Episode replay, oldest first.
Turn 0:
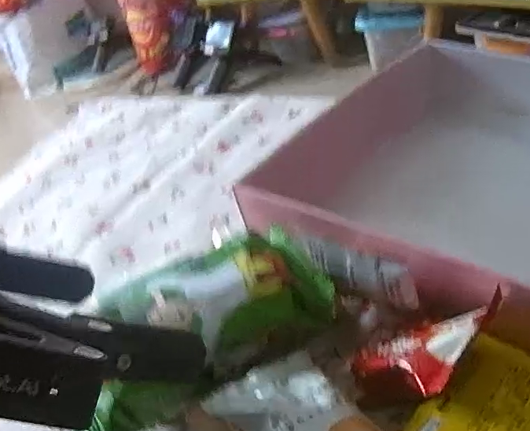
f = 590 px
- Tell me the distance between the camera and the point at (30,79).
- ~70.6 inches
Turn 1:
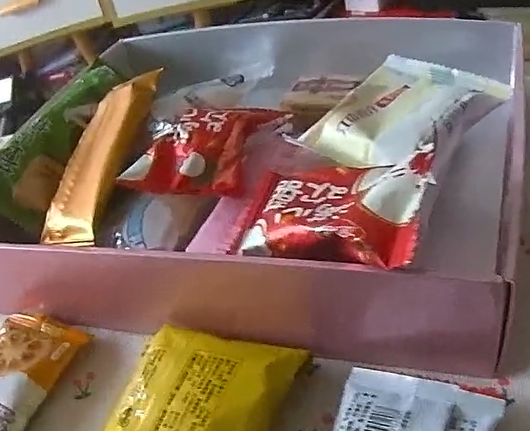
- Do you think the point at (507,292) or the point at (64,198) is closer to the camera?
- the point at (507,292)
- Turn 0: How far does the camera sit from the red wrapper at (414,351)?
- ~7.7 inches
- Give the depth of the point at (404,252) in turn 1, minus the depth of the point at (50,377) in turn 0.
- 0.9 inches
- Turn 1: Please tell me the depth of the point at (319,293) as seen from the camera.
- ~6.7 inches
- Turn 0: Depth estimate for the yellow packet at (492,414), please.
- ~7.3 inches
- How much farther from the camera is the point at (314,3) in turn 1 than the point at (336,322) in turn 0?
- 31.7 inches
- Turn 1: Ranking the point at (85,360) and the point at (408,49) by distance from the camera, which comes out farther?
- the point at (408,49)
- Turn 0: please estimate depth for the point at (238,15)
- ~52.7 inches
